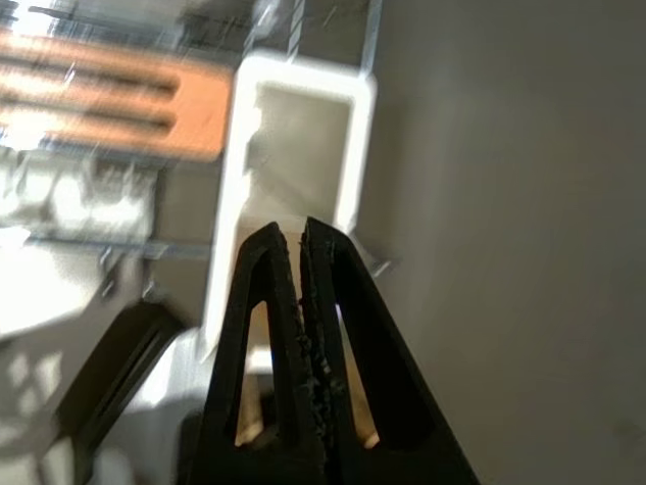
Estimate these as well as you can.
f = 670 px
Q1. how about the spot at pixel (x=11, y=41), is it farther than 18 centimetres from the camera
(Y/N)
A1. Y

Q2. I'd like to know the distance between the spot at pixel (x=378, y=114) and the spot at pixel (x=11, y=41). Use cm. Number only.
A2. 20.2

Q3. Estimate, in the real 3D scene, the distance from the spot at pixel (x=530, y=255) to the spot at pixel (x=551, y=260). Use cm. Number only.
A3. 1.2

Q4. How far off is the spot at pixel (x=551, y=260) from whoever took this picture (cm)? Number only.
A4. 28.0

